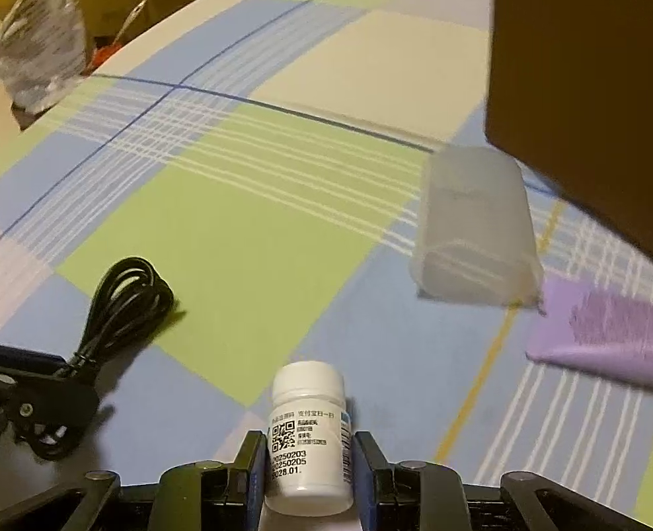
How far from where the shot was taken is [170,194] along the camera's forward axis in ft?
0.900

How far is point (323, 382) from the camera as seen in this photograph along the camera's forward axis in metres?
0.142

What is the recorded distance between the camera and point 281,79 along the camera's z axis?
1.120ft

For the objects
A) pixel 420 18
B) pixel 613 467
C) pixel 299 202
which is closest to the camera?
pixel 613 467

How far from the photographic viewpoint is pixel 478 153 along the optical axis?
0.242 m

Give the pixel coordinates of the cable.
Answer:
[131,297]

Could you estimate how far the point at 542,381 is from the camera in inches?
6.88

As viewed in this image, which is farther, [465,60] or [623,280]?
[465,60]

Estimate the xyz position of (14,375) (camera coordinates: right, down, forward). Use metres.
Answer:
(-0.105, 0.034, 0.141)

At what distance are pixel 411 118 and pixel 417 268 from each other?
0.124 m

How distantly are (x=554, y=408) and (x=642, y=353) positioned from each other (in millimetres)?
42

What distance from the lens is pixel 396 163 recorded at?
0.872 feet

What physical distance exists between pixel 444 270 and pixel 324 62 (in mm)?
221

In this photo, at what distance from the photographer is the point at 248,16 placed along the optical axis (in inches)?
17.01

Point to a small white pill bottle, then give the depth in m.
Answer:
[309, 430], 0.130 m

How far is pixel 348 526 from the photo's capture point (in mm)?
148

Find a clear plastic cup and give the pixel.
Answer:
[474, 225]

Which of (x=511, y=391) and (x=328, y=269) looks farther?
(x=328, y=269)

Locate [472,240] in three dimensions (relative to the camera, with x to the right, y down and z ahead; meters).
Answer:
(0.060, -0.011, 0.198)

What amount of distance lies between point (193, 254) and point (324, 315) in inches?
3.05
